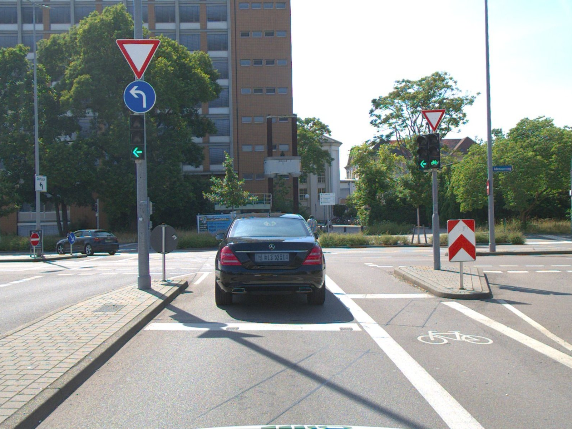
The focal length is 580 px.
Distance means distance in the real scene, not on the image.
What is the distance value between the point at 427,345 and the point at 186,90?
4691cm

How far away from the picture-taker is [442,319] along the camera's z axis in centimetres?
845

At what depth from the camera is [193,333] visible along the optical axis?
24.1 feet

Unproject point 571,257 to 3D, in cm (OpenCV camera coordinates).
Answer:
(917, 132, 1874)

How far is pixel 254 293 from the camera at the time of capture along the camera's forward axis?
8.92 metres

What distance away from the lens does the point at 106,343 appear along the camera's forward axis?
632 cm

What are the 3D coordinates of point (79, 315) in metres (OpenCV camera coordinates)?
(-2.86, 1.34, 7.96)

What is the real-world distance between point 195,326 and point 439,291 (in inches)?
200

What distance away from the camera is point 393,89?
6454 centimetres

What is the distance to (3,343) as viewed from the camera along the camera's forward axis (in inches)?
246

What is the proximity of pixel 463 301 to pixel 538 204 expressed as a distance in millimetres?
44405

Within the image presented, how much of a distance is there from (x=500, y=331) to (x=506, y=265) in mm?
9196

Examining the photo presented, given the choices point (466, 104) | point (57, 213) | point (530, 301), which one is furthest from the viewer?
point (466, 104)

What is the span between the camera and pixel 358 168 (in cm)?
7657

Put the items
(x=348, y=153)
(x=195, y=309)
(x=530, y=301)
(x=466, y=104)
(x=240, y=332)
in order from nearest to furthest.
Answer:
(x=240, y=332) → (x=195, y=309) → (x=530, y=301) → (x=466, y=104) → (x=348, y=153)

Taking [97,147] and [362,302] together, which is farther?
[97,147]

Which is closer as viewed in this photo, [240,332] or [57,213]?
[240,332]

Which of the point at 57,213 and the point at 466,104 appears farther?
the point at 466,104

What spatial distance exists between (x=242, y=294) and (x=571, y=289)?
264 inches

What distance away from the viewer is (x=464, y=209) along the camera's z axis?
4402 centimetres

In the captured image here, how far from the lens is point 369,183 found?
243 ft

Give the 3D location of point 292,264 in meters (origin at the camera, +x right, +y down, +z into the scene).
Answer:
(0.09, 0.70, 8.64)

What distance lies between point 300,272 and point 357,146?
6855 centimetres
